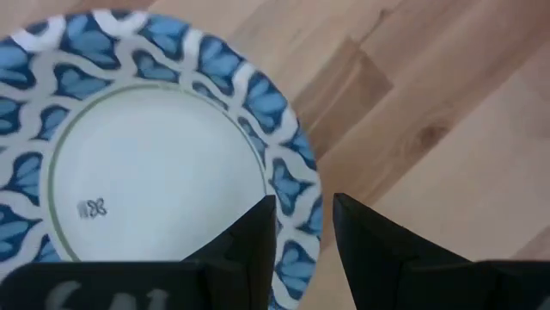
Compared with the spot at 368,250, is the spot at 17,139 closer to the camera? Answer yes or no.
No.
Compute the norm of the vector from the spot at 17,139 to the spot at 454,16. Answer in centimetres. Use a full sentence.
distance from the spot at 17,139 to the spot at 454,16 is roughly 24.9 cm
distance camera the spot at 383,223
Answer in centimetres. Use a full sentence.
The estimated depth of the spot at 383,223 from the camera is 7.8 cm.
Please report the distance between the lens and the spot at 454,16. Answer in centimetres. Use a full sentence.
From where the picture was taken, the spot at 454,16 is about 16.2 cm away.
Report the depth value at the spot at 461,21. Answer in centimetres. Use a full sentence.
The spot at 461,21 is at a depth of 16.3 cm.
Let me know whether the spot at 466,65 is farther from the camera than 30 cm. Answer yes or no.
No.
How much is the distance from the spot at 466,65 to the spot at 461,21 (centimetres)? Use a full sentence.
The distance from the spot at 466,65 to the spot at 461,21 is 2.6 cm.
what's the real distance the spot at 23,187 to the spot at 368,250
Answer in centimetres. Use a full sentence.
In the real scene, the spot at 23,187 and the spot at 368,250 are separated by 17.9 cm, point to point.
